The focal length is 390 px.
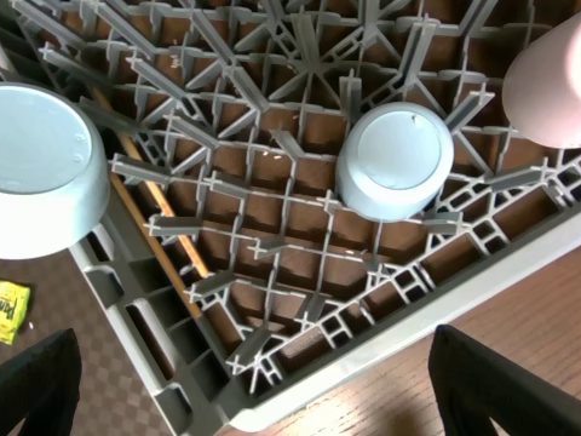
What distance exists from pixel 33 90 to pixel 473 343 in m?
0.282

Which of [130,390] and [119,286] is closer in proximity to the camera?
[119,286]

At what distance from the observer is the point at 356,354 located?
29.6 centimetres

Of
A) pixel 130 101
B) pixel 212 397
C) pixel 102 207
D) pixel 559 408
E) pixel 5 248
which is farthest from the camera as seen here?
pixel 130 101

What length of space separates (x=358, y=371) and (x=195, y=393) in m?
0.120

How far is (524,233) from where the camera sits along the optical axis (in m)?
0.296

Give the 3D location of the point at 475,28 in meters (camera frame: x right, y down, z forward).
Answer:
(0.133, -0.137, 0.293)

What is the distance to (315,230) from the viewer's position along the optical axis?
0.327m

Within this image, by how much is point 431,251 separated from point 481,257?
0.113 feet

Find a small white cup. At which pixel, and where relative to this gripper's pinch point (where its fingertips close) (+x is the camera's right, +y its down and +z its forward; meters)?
[395,158], offset (0.065, -0.067, 0.124)

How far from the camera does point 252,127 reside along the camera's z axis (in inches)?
12.85

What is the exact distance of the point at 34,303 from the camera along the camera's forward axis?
1.219 ft

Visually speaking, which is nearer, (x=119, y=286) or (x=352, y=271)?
(x=119, y=286)

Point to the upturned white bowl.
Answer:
(7, 170)

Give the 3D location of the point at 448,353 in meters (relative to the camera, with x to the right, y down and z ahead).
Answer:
(0.036, 0.031, 0.092)

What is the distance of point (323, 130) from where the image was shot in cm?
32.7

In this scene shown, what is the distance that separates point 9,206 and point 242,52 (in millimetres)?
219

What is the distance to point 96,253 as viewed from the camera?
0.293 m

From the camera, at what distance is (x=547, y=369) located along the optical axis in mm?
302
